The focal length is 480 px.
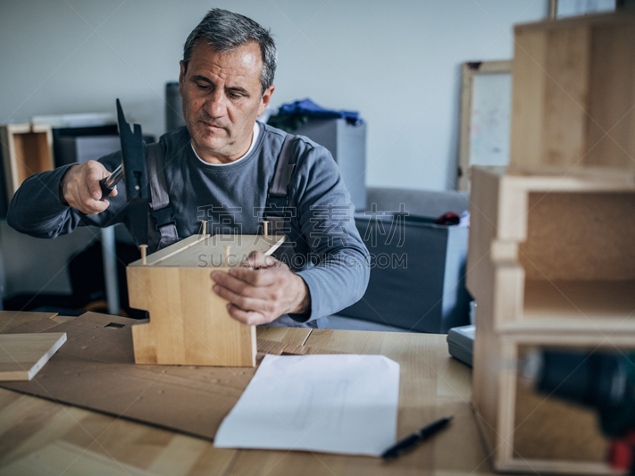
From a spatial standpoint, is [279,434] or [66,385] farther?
[66,385]

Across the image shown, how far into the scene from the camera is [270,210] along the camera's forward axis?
52.0 inches

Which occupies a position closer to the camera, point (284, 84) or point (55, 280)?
point (284, 84)

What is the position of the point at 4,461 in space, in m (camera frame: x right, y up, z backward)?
(-0.39, -0.28, -0.57)

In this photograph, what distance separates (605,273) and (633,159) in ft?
0.73

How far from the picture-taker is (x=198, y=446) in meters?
0.60

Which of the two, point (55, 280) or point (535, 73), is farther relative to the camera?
point (55, 280)

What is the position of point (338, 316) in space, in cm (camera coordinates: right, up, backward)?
(9, -34, -206)

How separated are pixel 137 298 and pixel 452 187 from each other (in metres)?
2.02

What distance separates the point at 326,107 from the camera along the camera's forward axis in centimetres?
254

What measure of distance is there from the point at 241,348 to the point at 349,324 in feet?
3.84

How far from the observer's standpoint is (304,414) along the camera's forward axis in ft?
2.19

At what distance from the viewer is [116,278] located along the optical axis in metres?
2.50

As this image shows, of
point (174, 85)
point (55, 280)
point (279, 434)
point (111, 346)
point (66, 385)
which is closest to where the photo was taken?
point (279, 434)

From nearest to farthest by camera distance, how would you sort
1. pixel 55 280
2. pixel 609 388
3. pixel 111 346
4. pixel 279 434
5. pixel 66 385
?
pixel 609 388 < pixel 279 434 < pixel 66 385 < pixel 111 346 < pixel 55 280

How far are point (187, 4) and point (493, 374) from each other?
8.64 ft

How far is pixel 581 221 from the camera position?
0.70 meters

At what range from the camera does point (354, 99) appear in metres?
2.50

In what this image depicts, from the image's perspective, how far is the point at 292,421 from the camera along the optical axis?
2.15 ft

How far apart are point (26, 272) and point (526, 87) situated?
3.40 m

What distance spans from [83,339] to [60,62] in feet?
8.34

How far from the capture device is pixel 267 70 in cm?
132

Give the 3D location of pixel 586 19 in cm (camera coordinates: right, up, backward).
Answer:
(31, 25, -56)
